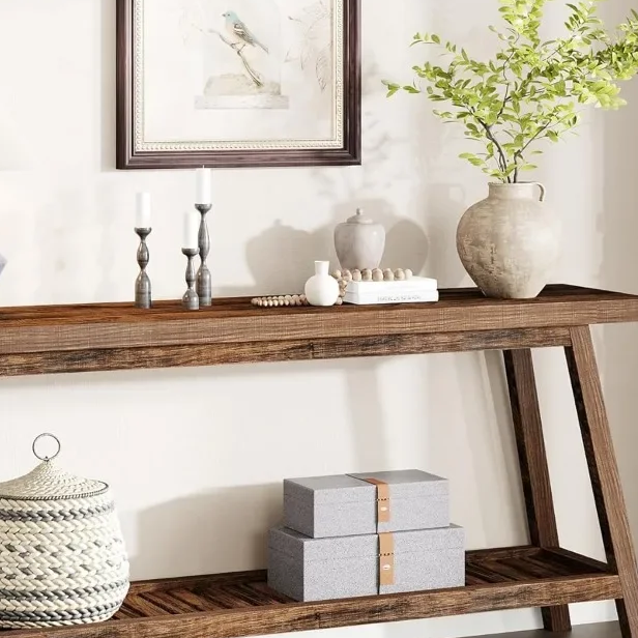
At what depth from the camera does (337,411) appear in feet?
13.6

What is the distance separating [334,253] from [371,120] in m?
0.34

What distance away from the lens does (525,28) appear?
392cm

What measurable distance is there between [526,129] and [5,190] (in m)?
1.25

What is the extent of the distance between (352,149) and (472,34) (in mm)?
430

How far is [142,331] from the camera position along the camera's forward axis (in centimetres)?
346

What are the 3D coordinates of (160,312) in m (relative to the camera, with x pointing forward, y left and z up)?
(3.65, 0.35, 0.01)

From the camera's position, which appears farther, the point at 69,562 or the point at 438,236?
the point at 438,236

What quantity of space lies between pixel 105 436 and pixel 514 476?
110 centimetres

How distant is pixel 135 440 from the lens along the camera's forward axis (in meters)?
3.95

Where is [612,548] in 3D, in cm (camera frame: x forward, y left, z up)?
(399, -70, -54)

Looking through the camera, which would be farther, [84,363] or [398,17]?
[398,17]

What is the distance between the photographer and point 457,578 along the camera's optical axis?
3.91m

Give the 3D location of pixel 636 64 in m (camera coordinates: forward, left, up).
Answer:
(3.92, -0.74, 0.59)

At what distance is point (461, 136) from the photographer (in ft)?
13.8

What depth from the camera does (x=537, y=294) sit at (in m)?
3.94

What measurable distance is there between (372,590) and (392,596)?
0.17 feet

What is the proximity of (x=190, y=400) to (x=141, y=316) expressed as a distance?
0.48 meters

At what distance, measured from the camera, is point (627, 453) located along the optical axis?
4.45 meters

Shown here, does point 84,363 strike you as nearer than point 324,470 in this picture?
Yes

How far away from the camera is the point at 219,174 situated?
156 inches
